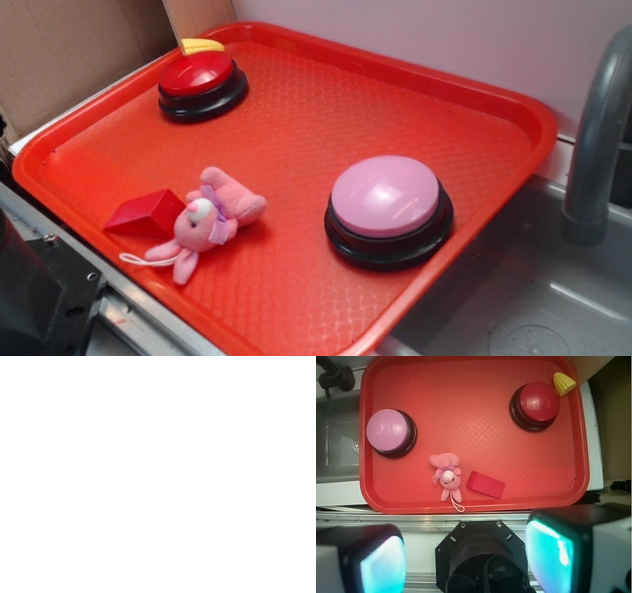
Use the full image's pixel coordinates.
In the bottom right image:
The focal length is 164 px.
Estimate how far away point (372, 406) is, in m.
0.292
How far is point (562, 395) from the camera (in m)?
0.295
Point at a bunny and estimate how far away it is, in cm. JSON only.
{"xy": [447, 476], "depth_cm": 25.6}
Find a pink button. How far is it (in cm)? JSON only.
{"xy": [389, 431], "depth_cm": 25.8}
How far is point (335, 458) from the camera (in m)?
0.293
